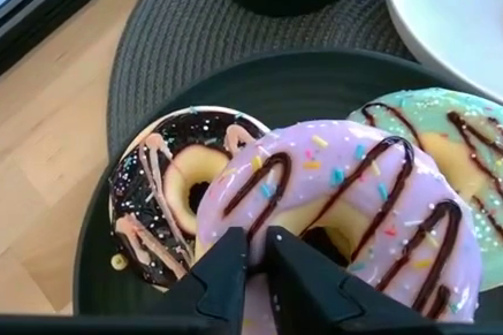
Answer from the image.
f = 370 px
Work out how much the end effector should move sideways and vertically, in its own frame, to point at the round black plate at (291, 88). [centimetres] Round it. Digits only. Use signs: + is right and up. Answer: 3, 4
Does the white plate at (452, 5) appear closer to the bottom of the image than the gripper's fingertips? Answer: No.
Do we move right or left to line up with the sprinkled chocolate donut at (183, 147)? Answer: left
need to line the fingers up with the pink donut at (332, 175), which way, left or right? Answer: right
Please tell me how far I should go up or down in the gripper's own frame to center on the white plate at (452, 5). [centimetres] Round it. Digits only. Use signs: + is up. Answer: 8
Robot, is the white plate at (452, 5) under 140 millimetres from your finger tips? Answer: No.
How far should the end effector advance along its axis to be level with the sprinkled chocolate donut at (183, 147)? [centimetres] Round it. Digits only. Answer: 5
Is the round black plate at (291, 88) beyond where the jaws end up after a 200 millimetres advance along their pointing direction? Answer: No.
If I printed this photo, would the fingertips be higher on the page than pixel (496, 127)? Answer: No.
